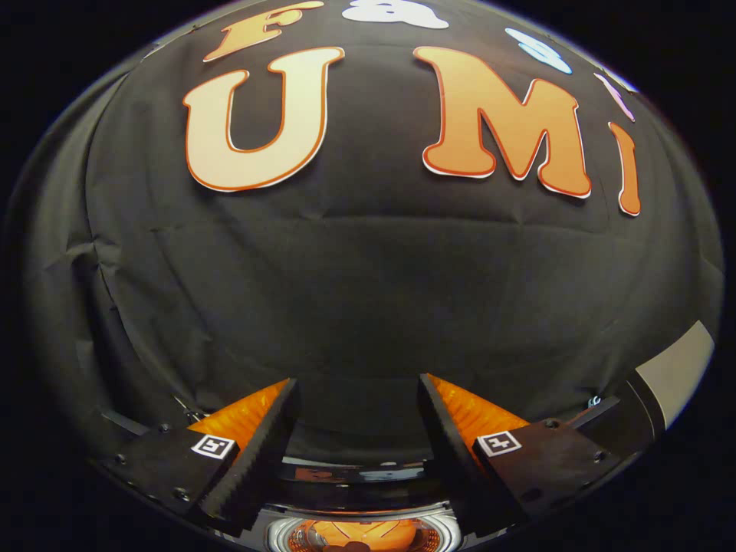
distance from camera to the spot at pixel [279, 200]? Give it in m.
0.358
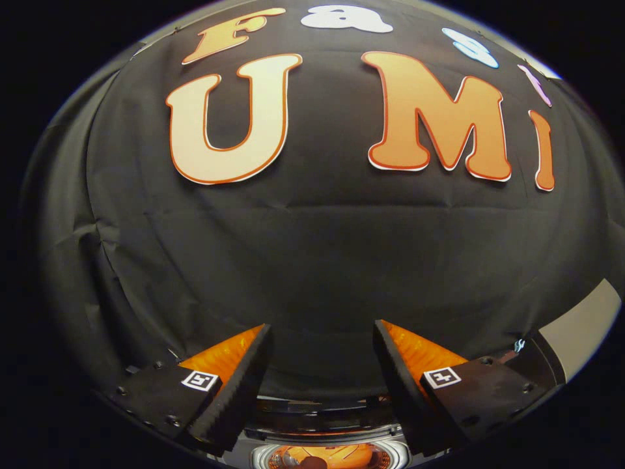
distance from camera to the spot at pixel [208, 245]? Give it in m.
0.441
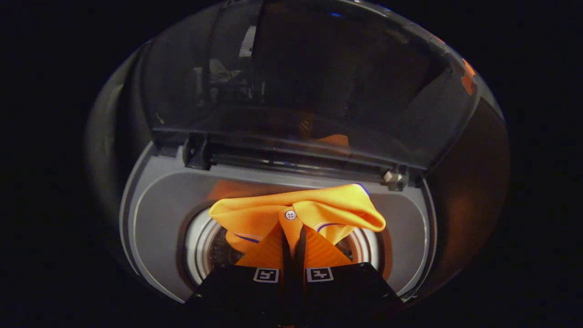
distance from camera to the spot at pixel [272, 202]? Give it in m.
0.137
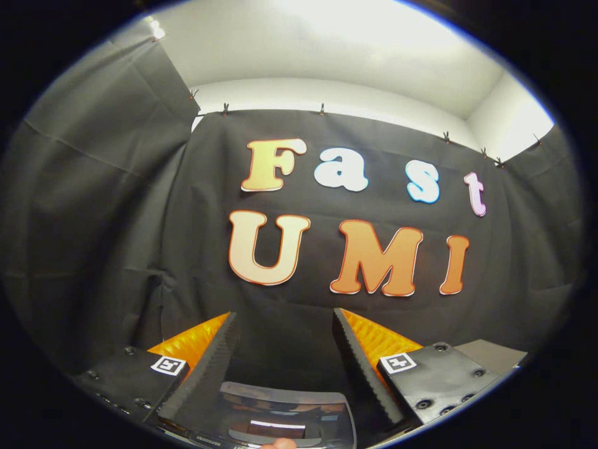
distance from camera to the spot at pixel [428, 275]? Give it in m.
0.708
